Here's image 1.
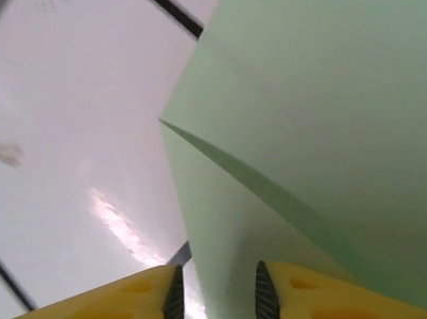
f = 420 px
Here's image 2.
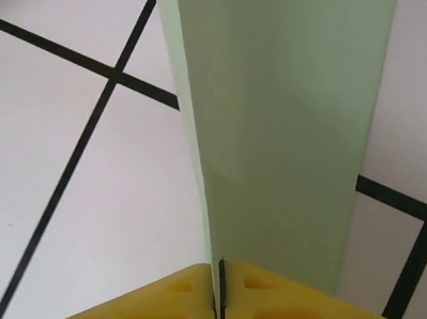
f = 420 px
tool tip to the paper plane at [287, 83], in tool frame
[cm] right by 1.8 cm, up by 3.3 cm, forward by 3.9 cm
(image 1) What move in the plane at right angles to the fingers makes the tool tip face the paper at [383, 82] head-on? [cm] right by 3.9 cm, up by 3.8 cm
